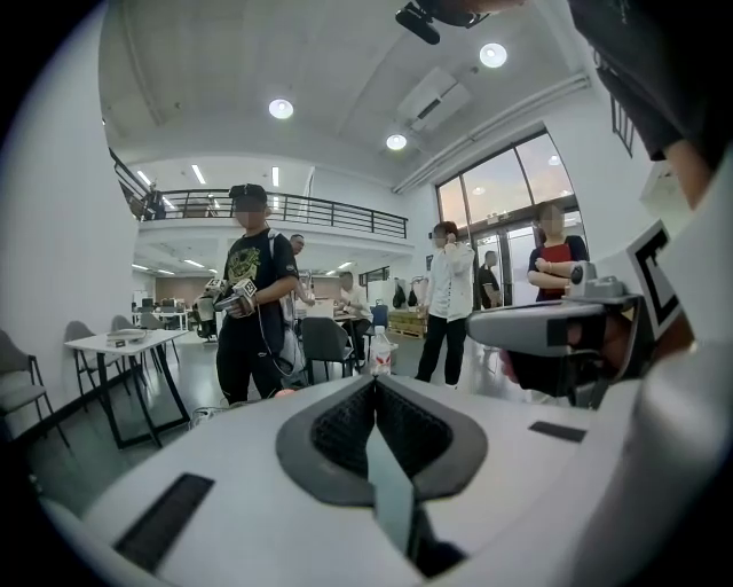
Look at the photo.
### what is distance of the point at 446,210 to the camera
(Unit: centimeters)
It's about 476 centimeters away.

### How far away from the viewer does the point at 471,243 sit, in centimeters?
Looks like 406 centimeters.

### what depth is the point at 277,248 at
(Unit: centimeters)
It's 84 centimeters away.

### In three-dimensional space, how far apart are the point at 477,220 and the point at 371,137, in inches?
That's roughly 153 inches.

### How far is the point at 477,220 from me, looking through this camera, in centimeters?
The camera is 389 centimeters from the point at 477,220.

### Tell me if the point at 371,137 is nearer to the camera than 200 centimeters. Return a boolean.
False

